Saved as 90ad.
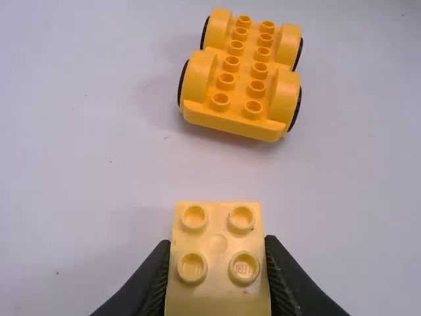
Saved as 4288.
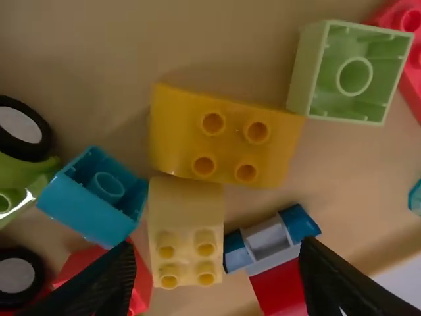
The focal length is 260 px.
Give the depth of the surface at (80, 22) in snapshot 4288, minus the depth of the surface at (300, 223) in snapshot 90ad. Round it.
-2 centimeters

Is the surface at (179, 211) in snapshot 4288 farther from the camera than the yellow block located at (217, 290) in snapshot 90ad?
Yes

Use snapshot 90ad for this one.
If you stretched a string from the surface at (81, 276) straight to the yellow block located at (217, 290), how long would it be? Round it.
5 centimeters

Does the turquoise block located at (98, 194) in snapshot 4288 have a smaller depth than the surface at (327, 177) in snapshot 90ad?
Yes

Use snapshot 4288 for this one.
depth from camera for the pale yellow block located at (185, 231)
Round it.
11 centimeters

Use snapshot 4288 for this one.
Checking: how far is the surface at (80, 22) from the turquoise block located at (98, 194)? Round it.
7 centimeters

